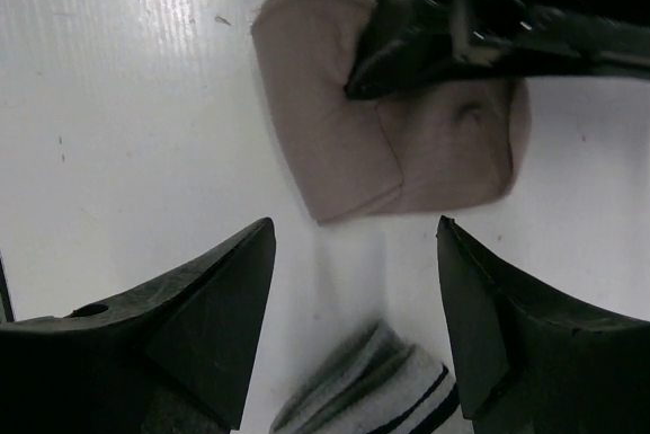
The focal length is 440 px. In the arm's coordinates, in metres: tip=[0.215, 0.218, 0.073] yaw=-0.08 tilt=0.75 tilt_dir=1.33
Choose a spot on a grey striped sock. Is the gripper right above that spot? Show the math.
Grey striped sock: pixel (379, 393)
Spot straight below the gripper: (344, 206)
Error right in the image ≈ 0.017 m
Error up in the image ≈ -0.094 m
Image right, in the arm's axes = (cos(yaw), sin(yaw)) = (cos(-0.08), sin(-0.08)) = (0.997, -0.080)
Image up, in the arm's axes = (-sin(yaw), cos(yaw)) = (0.080, 0.997)
Move = error right × image right + error up × image up = 0.017 × (0.997, -0.080) + (-0.094) × (0.080, 0.997) = (0.009, -0.095) m
Goal = tip + move = (0.215, 0.218) + (0.009, -0.095) = (0.224, 0.123) m
Length of the move = √(0.009² + (-0.095)²) = 0.095 m
Lined up (within 0.02 m)? 0.095 ≥ 0.02, so no
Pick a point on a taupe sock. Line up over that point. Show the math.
Taupe sock: pixel (442, 148)
Spot straight below the gripper: (344, 206)
Error right in the image ≈ 0.045 m
Error up in the image ≈ 0.023 m
Image right, in the arm's axes = (cos(yaw), sin(yaw)) = (cos(-0.08), sin(-0.08)) = (0.997, -0.080)
Image up, in the arm's axes = (-sin(yaw), cos(yaw)) = (0.080, 0.997)
Move = error right × image right + error up × image up = 0.045 × (0.997, -0.080) + 0.023 × (0.080, 0.997) = (0.047, 0.019) m
Goal = tip + move = (0.215, 0.218) + (0.047, 0.019) = (0.262, 0.237) m
Length of the move = √(0.047² + 0.019²) = 0.051 m
Lined up before the move (within 0.02 m)? 0.051 ≥ 0.02, so no
